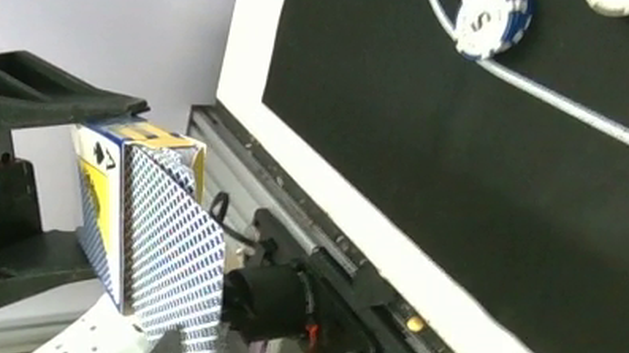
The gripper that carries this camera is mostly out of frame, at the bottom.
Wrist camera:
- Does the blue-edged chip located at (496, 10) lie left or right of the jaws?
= right
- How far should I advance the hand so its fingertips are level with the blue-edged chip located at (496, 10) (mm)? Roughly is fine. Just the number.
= 225
